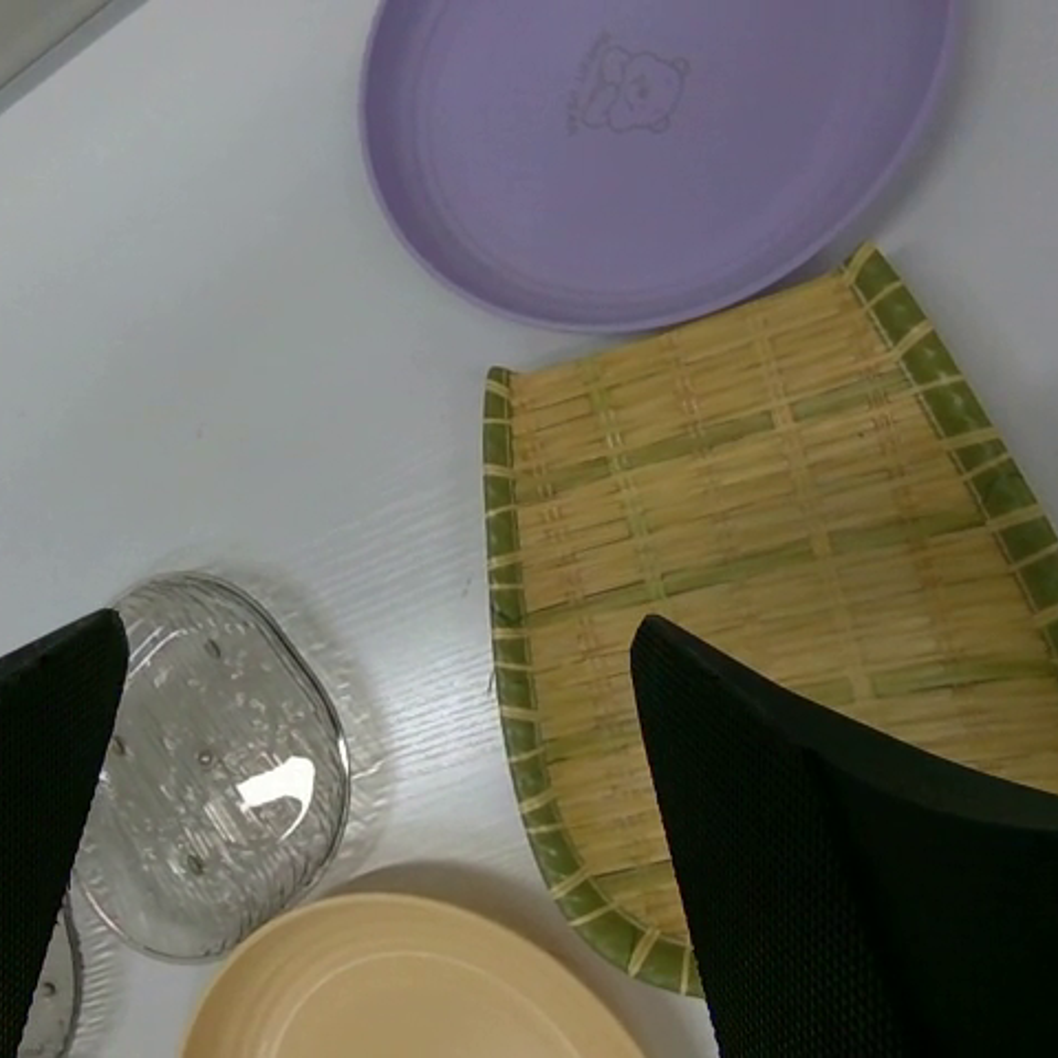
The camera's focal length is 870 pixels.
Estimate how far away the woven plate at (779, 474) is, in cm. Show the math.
Actual size ≈ 16.6 cm
Opposite edges: (504, 727), (1020, 472)
Size in the image = sqrt((1020 - 504)^2 + (727 - 472)^2) = 576 px
Depth = focal length * actual size / size in the image = 870 * 16.6 / 576 = 25.1 cm
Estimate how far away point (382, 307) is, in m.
0.349
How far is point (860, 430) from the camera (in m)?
0.261
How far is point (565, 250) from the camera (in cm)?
31.7
